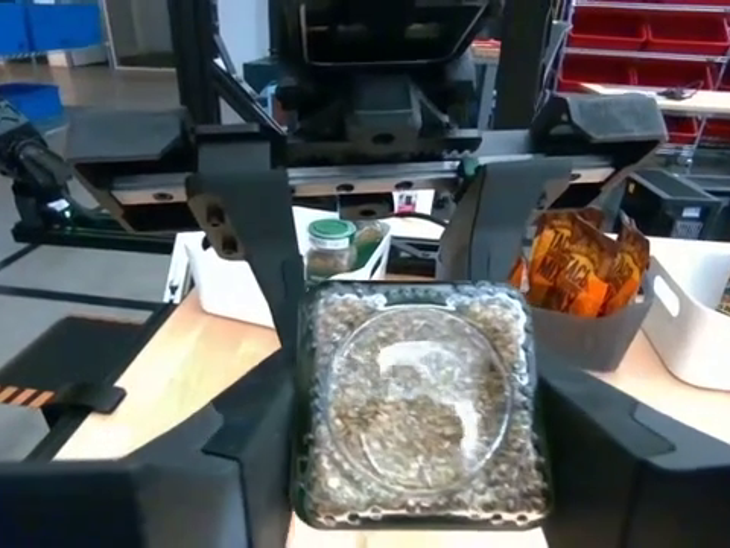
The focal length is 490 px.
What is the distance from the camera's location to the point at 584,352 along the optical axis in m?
0.456

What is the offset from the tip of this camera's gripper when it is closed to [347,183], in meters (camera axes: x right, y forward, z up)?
(-0.015, 0.061, 0.050)

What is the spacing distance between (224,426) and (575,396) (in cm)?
5.4

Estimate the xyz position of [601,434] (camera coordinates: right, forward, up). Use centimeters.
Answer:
(3.3, 6.8, -2.2)

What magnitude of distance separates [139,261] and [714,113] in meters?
3.172

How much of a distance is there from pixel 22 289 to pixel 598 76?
376.3 centimetres

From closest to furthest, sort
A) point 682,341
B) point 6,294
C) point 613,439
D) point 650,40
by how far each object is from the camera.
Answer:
1. point 613,439
2. point 682,341
3. point 6,294
4. point 650,40

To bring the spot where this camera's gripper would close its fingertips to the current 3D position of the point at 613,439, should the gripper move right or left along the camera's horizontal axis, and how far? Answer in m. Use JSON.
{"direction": "right", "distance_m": 0.024}

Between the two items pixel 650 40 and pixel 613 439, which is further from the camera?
pixel 650 40

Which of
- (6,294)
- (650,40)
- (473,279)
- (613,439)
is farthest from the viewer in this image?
(650,40)

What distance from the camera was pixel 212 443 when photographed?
0.063 m

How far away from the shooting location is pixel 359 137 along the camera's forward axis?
0.151m

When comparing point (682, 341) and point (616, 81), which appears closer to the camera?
point (682, 341)

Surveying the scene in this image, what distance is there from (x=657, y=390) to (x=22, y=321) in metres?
2.093

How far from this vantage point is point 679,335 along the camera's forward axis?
1.483 feet

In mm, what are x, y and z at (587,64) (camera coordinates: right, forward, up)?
(1583, 3516, 1486)

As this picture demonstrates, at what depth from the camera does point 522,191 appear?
15.2 cm

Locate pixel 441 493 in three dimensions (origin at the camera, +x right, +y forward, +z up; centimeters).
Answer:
(1.2, 7.5, -3.3)

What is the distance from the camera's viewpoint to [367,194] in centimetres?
18.2

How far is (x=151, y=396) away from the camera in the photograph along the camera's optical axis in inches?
16.11

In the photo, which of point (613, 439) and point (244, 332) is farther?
point (244, 332)

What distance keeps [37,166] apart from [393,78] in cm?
62.5

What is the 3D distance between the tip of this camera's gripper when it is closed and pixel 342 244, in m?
0.357

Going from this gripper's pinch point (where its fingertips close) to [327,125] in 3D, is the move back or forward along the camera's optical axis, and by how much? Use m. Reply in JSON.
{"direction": "forward", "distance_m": 0.047}

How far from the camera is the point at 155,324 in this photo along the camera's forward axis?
0.500 metres

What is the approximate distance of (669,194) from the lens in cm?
201.2

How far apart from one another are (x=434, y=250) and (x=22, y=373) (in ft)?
5.110
